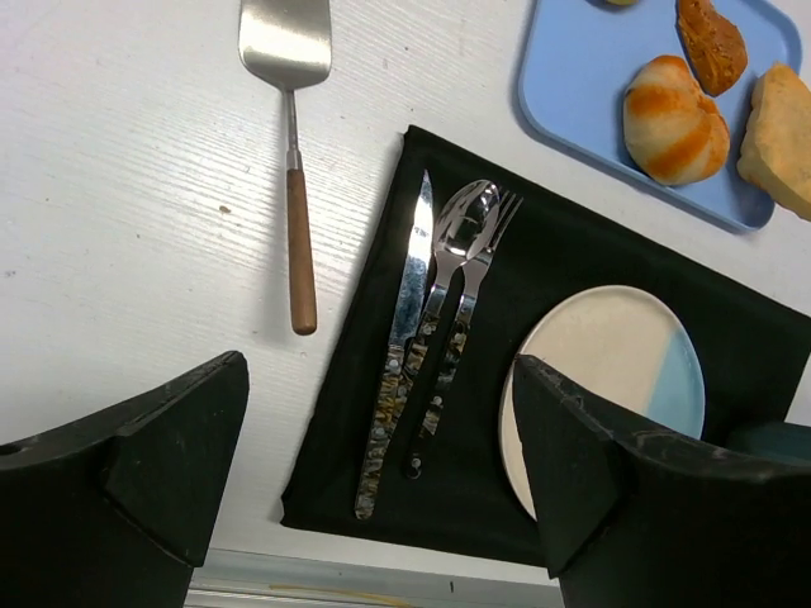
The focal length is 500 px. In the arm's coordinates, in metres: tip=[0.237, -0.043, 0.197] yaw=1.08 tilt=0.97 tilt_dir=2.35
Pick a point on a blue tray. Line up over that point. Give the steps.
Blue tray: pixel (589, 47)
Spot straight below the gripper: (273, 340)
Error right in the picture: about 0.251 m
Error up in the picture: about 0.241 m
Picture right, in the arm's axes = (cos(yaw), sin(yaw)) = (cos(1.08), sin(1.08)) = (0.471, 0.882)
Picture up, in the arm's axes = (-sin(yaw), cos(yaw)) = (-0.882, 0.471)
Move = error right * picture right + error up * picture up = 0.251 * (0.471, 0.882) + 0.241 * (-0.882, 0.471) = (-0.094, 0.335) m
New position = tip + move = (0.237, -0.043) + (-0.094, 0.335) = (0.143, 0.292) m
Distance to move = sqrt((-0.094)^2 + 0.335^2) = 0.348 m
Lined up before moving (within 0.02 m)? 0.348 >= 0.02, so no
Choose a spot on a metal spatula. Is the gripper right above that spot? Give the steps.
Metal spatula: pixel (285, 34)
Spot straight below the gripper: (273, 340)
Error right in the picture: about 0.003 m
Error up in the picture: about 0.198 m
Picture right, in the arm's axes = (cos(yaw), sin(yaw)) = (cos(1.08), sin(1.08)) = (0.471, 0.882)
Picture up, in the arm's axes = (-sin(yaw), cos(yaw)) = (-0.882, 0.471)
Move = error right * picture right + error up * picture up = 0.003 * (0.471, 0.882) + 0.198 * (-0.882, 0.471) = (-0.173, 0.096) m
New position = tip + move = (0.237, -0.043) + (-0.173, 0.096) = (0.064, 0.053) m
Distance to move = sqrt((-0.173)^2 + 0.096^2) = 0.198 m
Lined up (within 0.02 m)? 0.198 >= 0.02, so no
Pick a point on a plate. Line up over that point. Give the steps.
Plate: pixel (612, 336)
Spot straight below the gripper: (273, 340)
Error right in the picture: about 0.269 m
Error up in the picture: about 0.002 m
Picture right, in the arm's axes = (cos(yaw), sin(yaw)) = (cos(1.08), sin(1.08)) = (0.471, 0.882)
Picture up, in the arm's axes = (-sin(yaw), cos(yaw)) = (-0.882, 0.471)
Move = error right * picture right + error up * picture up = 0.269 * (0.471, 0.882) + 0.002 * (-0.882, 0.471) = (0.125, 0.238) m
New position = tip + move = (0.237, -0.043) + (0.125, 0.238) = (0.362, 0.195) m
Distance to move = sqrt(0.125^2 + 0.238^2) = 0.269 m
Lined up before moving (within 0.02 m)? 0.269 >= 0.02, so no
